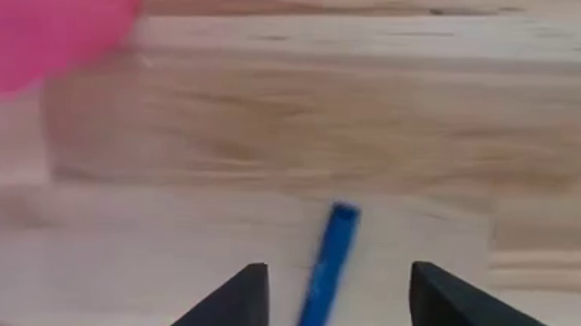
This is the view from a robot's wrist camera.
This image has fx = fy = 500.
The camera is separated from the spot at (x=427, y=309) by 93 millimeters.
From where the picture was taken, the blue pen at pixel (x=312, y=303) is about 138 millimeters away.
From the lens, the spot at (x=345, y=93) is about 127 millimeters away.
Measured from the camera, the spot at (x=340, y=227) is 133 millimeters away.
As far as I can tell, the spot at (x=210, y=73) is 129 millimeters from the camera.
From where the picture was taken, the spot at (x=0, y=102) is about 134 millimeters away.
